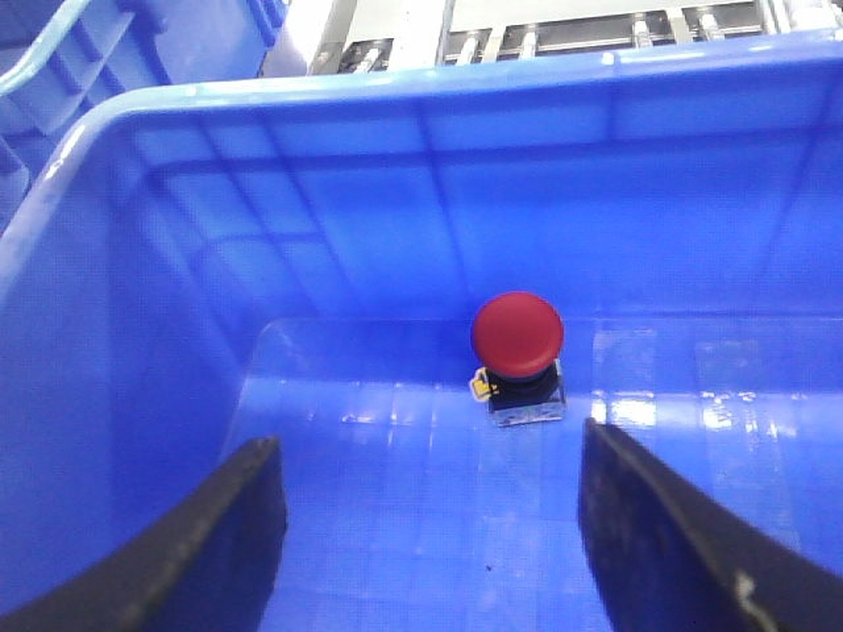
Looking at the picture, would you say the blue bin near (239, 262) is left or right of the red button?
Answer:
left
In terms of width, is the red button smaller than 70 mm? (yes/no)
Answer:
Yes.
